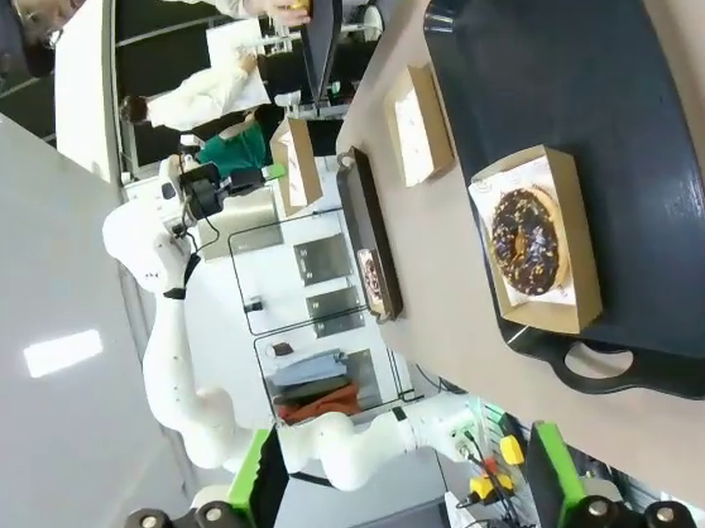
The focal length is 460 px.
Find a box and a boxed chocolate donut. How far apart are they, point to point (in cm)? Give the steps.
Box: at (415, 118), depth ≈ 57.7 cm
Boxed chocolate donut: at (527, 197), depth ≈ 34.8 cm
Gap in the image plane ≈ 18.5 cm
Depth gap = 57.7 - 34.8 = 22.9 cm
Straight-line distance = sqrt(gap in the image plane^2 + depth gap^2) = sqrt(18.5^2 + 22.9^2) = 29.4 cm
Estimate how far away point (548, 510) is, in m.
0.11
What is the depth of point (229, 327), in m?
4.31
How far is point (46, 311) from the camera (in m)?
2.26
